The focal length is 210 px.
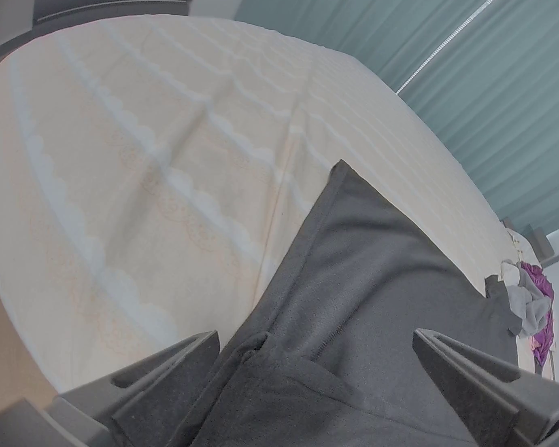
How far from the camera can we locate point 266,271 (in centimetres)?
14.1

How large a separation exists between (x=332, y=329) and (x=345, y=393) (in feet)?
0.149

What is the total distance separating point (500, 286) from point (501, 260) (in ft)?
0.992

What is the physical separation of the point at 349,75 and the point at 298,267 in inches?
27.10

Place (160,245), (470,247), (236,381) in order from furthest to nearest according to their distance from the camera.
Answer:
1. (470,247)
2. (160,245)
3. (236,381)

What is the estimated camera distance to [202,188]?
0.155m

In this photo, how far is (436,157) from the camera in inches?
22.72

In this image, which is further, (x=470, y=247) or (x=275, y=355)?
(x=470, y=247)

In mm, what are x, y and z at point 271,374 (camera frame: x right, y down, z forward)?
(-7, 84, 102)

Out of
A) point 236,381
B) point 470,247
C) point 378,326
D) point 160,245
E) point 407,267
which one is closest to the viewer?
point 236,381

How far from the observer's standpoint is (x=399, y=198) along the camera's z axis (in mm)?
278

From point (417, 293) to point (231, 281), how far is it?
0.624ft

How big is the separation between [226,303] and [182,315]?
2.7 cm

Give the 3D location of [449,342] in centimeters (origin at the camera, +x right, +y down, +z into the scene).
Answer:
(6.7, 4.9, 6.0)

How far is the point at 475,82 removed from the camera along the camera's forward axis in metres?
0.808

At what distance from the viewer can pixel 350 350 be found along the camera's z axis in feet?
0.421

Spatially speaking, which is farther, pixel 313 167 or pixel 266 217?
pixel 313 167

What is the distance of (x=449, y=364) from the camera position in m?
0.050

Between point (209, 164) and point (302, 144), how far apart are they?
113 mm

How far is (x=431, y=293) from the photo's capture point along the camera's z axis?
0.196 meters

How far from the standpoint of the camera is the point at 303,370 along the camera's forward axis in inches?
4.27

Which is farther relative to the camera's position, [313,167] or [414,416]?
[313,167]

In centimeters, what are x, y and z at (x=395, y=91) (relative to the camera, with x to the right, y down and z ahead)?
(77.0, -94.7, 118.8)
